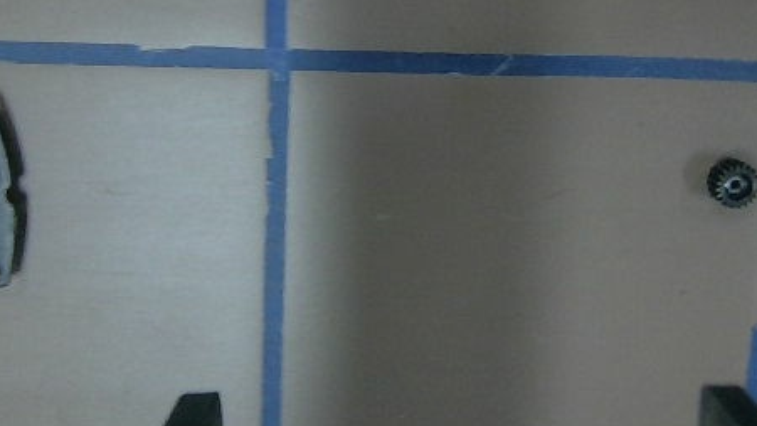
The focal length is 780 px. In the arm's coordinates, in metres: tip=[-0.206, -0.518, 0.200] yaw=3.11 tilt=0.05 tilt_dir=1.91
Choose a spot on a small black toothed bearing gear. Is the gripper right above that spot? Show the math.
Small black toothed bearing gear: pixel (732, 179)
Spot straight below the gripper: (416, 176)
Gap right in the image ~ 0.146 m
Gap up in the image ~ -0.001 m
Image right, in the arm's axes = (cos(yaw), sin(yaw)) = (cos(3.11), sin(3.11)) = (-1.000, 0.032)
Image up, in the arm's axes = (-sin(yaw), cos(yaw)) = (-0.032, -1.000)
Move = gap right * image right + gap up * image up = 0.146 * (-1.000, 0.032) + (-0.001) * (-0.032, -1.000) = (-0.146, 0.006) m
Goal = tip + move = (-0.206, -0.518) + (-0.146, 0.006) = (-0.352, -0.512) m
Distance to move = sqrt((-0.146)**2 + 0.006**2) = 0.146 m
Lined up (within 0.02 m)? 0.146 >= 0.02, so no
